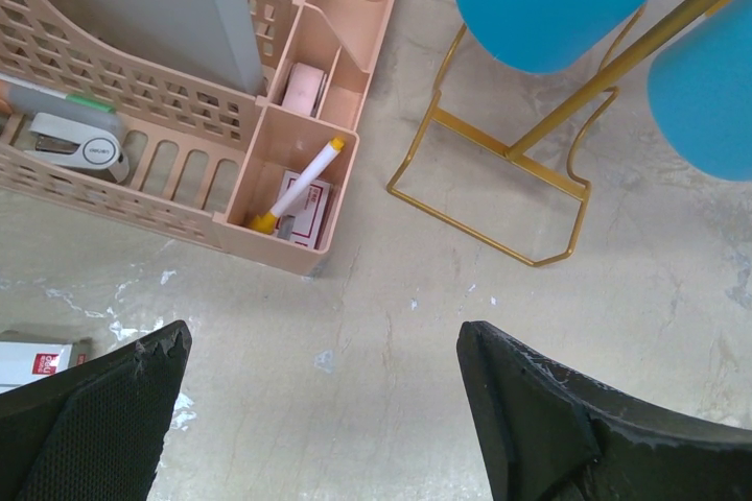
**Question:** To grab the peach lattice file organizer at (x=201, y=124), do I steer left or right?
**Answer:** Going by the photo, left.

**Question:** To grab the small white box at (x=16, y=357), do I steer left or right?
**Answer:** Going by the photo, left.

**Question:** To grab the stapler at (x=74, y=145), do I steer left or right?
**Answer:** Going by the photo, left.

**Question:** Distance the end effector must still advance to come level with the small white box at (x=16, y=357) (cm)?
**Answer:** Roughly 5.4 centimeters ahead of the tips.

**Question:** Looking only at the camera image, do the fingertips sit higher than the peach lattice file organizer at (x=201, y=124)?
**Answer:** No.

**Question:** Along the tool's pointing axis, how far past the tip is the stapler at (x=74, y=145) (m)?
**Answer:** Estimated 0.180 meters.

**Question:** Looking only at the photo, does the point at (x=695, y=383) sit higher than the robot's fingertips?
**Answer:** No.

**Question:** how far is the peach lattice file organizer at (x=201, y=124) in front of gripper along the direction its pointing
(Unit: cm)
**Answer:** 21.0 centimeters more.

